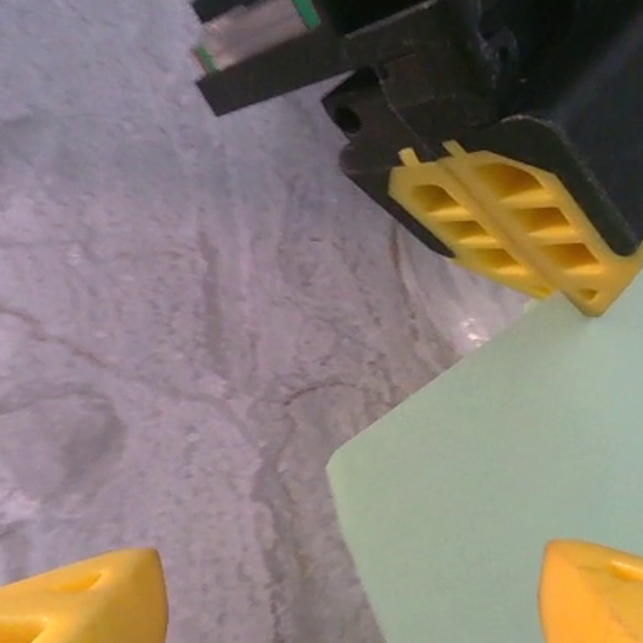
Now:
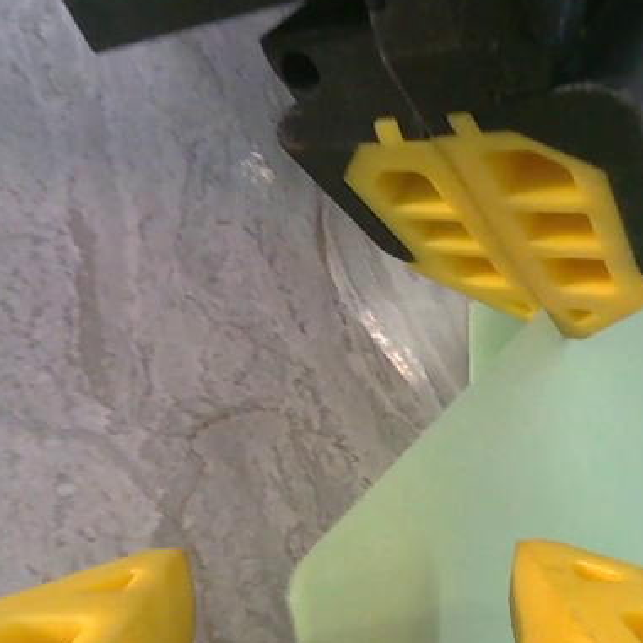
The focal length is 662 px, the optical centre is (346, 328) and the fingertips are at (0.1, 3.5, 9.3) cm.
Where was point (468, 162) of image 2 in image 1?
[465, 175]
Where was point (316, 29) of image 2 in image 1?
[353, 91]
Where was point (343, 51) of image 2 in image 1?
[373, 105]
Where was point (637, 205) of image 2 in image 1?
[586, 197]
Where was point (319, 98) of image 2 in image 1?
[362, 137]
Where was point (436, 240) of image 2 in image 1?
[465, 237]
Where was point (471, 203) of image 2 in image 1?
[478, 205]
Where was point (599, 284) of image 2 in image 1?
[592, 265]
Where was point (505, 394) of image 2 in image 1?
[522, 362]
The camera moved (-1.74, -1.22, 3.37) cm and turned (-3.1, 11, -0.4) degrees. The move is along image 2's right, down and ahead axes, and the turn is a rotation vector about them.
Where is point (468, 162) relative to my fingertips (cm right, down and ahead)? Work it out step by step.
Match in image 1: (465, 175)
Lens distortion: small
Corrected for the turn = (465, 175) rotated by (3.1, -11, 0.4) degrees = (339, 140)
Parallax in x = 339 − 468 = -129 px
Pixels from centre = 339 − 346 = -7 px
Depth = (focal length × move right − pixels from centre × move ahead) / parallax = (662 × (-1.74) − (-7) × 3.37) / (-129) = (-1151.88 − (-23.59)) / (-129) = -1128.29 / (-129) = 8.7 cm
Right of the camera = (x − centre x) × depth / focal length = (468 − 346) × 8.7 / 662 = 1.6 cm
Down from the camera = (y − centre y) × depth / focal length = (162 − 328) × 8.7 / 662 = -2.2 cm
From the fingertips = (right, down, depth) − fingertips = (1.6, -2.2, 8.7) − (0.1, 3.5, 9.3) = (1.5, -5.7, -0.6) cm
Between the fingers? no
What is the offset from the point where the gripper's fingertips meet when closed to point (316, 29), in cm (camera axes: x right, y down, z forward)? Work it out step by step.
Match in image 1: (353, 91)
Lens distortion: small
Corrected for the turn = (353, 91) rotated by (3.1, -11, 0.4) degrees = (225, 45)
Parallax in x = 225 − 316 = -91 px
Pixels from centre = 225 − 346 = -121 px
Depth = (focal length × move right − pixels from centre × move ahead) / parallax = (662 × (-1.74) − (-121) × 3.37) / (-91) = (-1151.88 − (-407.77)) / (-91) = -744.11 / (-91) = 8.2 cm
Right of the camera = (x − centre x) × depth / focal length = (316 − 346) × 8.2 / 662 = -0.4 cm
Down from the camera = (y − centre y) × depth / focal length = (29 − 328) × 8.2 / 662 = -3.7 cm
From the fingertips = (right, down, depth) − fingertips = (-0.4, -3.7, 8.2) − (0.1, 3.5, 9.3) = (-0.5, -7.2, -1.1) cm
Between the fingers? no
